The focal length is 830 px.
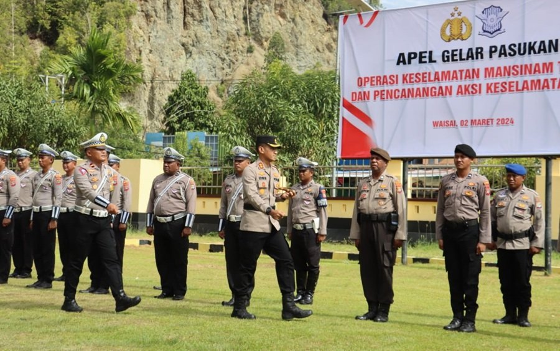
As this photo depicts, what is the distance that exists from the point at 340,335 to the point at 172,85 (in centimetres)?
6902

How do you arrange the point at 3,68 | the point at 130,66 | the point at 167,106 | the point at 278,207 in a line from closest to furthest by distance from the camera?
the point at 278,207
the point at 130,66
the point at 3,68
the point at 167,106

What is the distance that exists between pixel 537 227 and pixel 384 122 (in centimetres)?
710

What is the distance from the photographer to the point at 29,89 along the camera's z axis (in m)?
31.4

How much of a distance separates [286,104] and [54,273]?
2191 cm

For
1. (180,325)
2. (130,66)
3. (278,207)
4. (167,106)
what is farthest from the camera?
(167,106)

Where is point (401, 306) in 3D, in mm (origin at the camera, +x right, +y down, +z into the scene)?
(1610, 1733, 10938)

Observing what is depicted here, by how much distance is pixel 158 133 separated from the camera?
205ft

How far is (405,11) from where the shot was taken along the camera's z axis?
16.5 meters

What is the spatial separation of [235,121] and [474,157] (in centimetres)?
2582

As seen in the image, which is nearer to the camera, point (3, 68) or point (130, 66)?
point (130, 66)

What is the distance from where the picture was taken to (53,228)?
12.5 metres

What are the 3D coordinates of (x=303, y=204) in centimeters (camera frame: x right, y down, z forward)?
(31, 39, 1110)

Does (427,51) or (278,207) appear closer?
(427,51)

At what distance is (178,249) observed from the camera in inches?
436

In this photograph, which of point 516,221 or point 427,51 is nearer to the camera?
point 516,221

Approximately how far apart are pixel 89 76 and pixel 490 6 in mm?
17312

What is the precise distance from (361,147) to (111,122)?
15.5 metres

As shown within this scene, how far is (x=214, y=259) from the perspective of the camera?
18.3m

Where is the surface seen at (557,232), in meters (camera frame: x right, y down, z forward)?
(6.23, 1.28, 18.58)

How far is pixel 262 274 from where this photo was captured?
15.1m

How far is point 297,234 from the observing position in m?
11.1

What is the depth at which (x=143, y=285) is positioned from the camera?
12742mm
